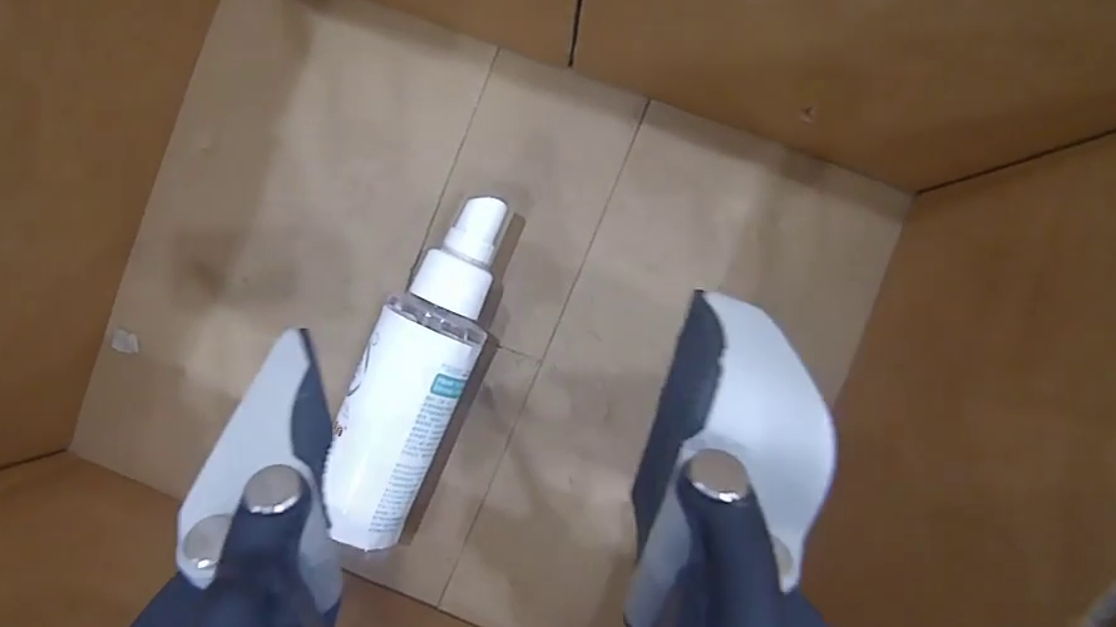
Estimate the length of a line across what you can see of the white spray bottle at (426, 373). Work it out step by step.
Real size: about 3.6 cm
Endpoints: (366, 347), (462, 389)
Size in the image = sqrt((462 - 366)^2 + (389 - 347)^2) = 105 px
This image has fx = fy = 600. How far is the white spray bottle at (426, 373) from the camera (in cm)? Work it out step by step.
Depth = focal length * real size / size in the image = 600 * 3.6 / 105 = 20.6 cm
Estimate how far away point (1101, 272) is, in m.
0.134
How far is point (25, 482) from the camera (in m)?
0.217
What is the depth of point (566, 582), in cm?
25.0
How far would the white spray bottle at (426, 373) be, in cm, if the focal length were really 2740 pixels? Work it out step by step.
Depth = focal length * real size / size in the image = 2740 * 3.6 / 105 = 93.9 cm
